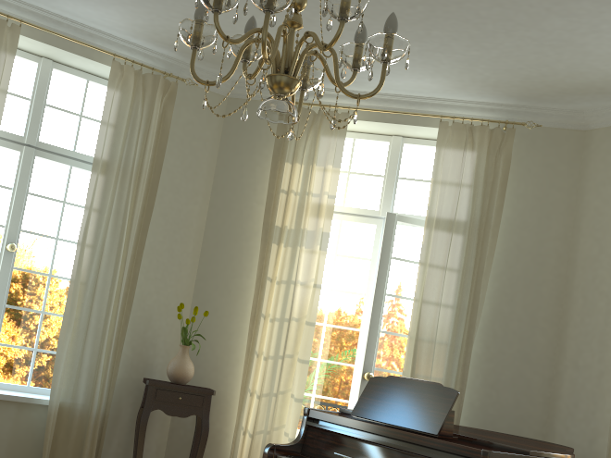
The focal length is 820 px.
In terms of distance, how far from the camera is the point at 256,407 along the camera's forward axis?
6.09m

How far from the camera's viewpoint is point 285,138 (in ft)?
21.4

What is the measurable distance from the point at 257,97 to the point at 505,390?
9.89 feet

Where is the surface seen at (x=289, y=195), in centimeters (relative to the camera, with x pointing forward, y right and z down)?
(643, -13, -26)

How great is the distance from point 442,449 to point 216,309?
2818 millimetres

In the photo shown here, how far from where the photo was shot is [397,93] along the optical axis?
6.49m

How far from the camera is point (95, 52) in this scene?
6.19 metres

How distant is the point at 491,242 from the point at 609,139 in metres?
1.13

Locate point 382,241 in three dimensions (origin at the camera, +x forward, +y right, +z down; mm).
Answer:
(6390, 593, 96)

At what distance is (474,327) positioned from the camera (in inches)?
235

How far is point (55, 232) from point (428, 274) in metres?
2.85

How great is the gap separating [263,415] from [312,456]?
128cm

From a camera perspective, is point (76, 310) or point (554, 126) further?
point (554, 126)

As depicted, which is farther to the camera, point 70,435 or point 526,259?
point 526,259

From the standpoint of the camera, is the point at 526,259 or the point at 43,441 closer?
the point at 43,441

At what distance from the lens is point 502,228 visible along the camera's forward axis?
6.29m

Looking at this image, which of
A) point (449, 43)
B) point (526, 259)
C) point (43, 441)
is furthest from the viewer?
point (526, 259)

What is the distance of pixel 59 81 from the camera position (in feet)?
20.8

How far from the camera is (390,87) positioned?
638cm

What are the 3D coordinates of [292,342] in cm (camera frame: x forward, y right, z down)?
(622, -10, 87)

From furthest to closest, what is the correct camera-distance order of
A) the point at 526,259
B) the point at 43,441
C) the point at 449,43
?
the point at 526,259
the point at 43,441
the point at 449,43

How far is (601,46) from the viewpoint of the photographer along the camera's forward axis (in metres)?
5.16

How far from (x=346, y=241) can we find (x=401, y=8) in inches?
88.7
